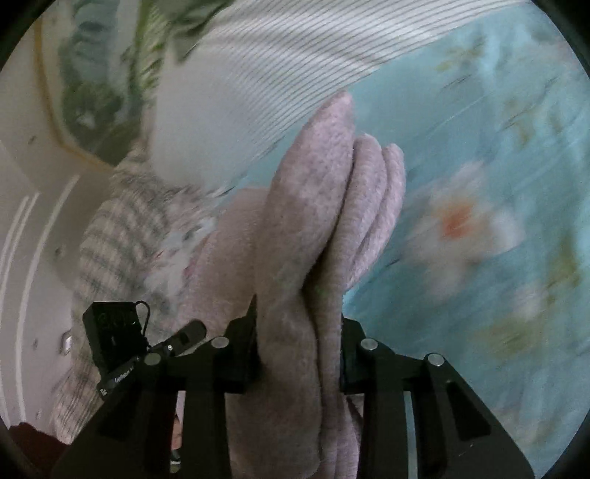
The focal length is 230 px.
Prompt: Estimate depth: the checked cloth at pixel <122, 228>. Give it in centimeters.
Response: 60 cm

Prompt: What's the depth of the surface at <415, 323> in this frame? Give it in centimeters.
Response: 13 cm

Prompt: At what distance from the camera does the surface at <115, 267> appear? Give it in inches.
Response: 22 in

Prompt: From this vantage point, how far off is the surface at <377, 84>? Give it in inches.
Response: 10 in

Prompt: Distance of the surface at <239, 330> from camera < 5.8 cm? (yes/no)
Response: no

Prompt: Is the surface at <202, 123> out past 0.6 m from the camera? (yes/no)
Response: no

